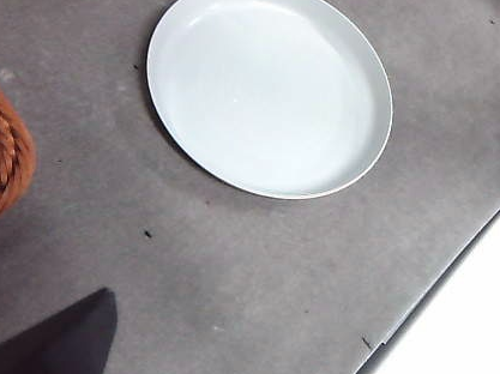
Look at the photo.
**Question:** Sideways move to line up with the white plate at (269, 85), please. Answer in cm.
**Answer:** From here, 4.0 centimeters to the left.

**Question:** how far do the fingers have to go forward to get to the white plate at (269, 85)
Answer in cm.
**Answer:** It's 30.7 centimeters.

